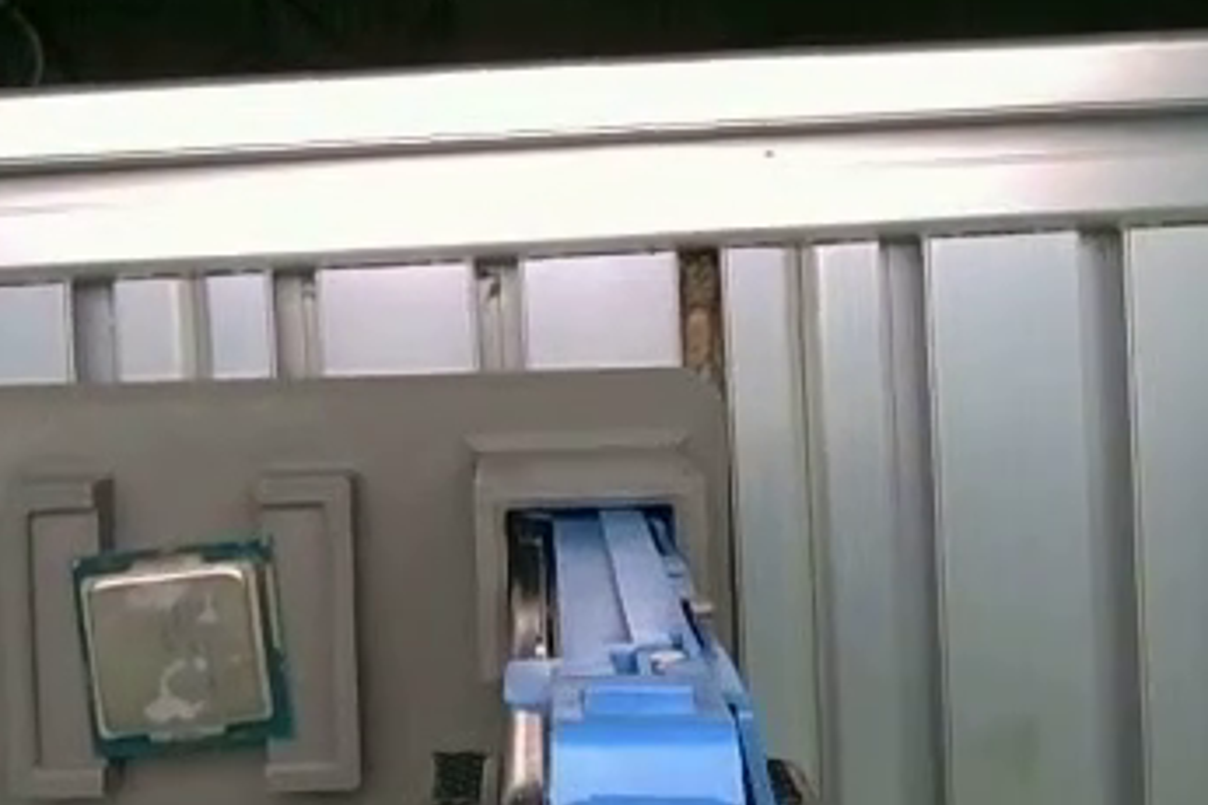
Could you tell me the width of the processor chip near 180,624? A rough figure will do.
35 mm

